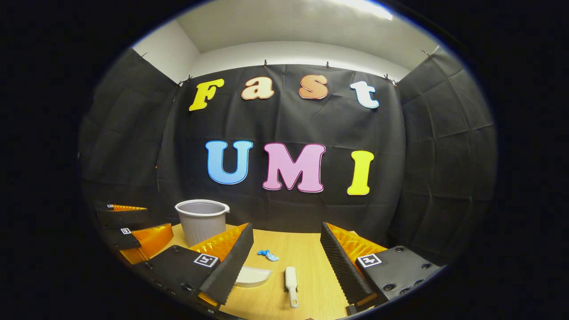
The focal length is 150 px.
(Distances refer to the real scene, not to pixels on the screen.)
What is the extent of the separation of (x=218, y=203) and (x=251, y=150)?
15.87 inches

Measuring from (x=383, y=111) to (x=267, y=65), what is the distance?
3.198 feet

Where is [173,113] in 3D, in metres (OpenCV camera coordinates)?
(-0.926, -0.475, 0.825)

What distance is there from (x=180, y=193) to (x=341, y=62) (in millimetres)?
1807

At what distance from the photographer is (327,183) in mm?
774

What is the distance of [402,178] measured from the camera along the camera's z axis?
724 millimetres

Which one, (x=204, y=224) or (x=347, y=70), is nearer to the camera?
(x=204, y=224)

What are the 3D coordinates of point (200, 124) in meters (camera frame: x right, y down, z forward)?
(-0.600, -0.314, 0.841)

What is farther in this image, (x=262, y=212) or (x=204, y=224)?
(x=262, y=212)

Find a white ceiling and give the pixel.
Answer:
[284,26]

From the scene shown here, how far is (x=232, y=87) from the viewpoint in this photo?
2.799 feet

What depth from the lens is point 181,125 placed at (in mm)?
851

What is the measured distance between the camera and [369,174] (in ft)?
2.49

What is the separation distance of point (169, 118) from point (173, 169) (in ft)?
1.57

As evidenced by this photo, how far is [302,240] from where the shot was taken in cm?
67.9

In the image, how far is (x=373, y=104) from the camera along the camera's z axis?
0.79 m

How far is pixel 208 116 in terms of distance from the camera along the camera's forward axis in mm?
843
